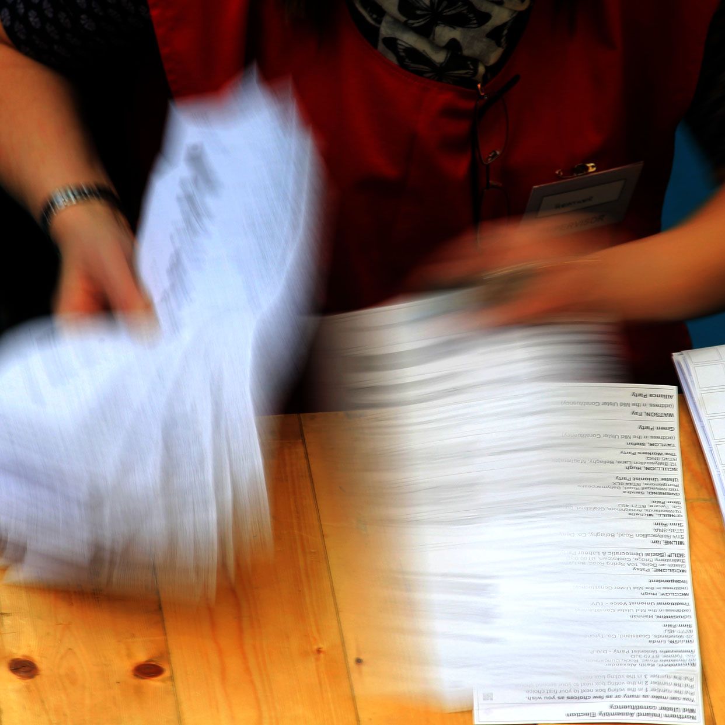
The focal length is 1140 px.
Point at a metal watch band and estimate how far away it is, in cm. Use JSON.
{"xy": [75, 198], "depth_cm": 83.1}
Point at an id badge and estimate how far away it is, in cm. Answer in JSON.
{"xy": [586, 198], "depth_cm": 97.7}
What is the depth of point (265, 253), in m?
0.77
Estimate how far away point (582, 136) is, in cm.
93.4
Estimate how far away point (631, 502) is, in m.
0.84
